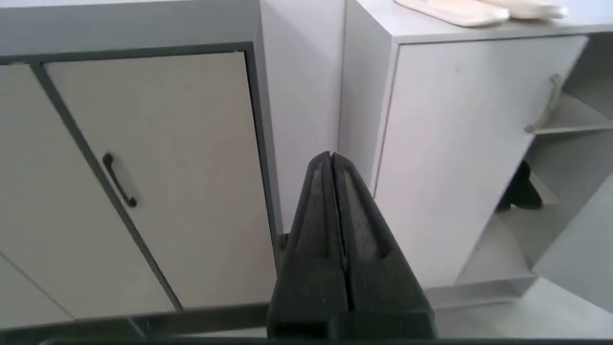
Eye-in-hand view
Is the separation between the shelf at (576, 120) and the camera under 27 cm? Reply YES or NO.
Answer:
NO.
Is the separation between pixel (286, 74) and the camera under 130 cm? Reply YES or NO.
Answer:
YES.
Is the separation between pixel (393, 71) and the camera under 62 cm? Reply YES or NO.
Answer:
YES.
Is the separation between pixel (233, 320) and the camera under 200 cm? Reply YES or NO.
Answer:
YES.
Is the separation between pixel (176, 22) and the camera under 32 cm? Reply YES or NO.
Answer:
NO.
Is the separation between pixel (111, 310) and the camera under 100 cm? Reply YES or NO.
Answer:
YES.
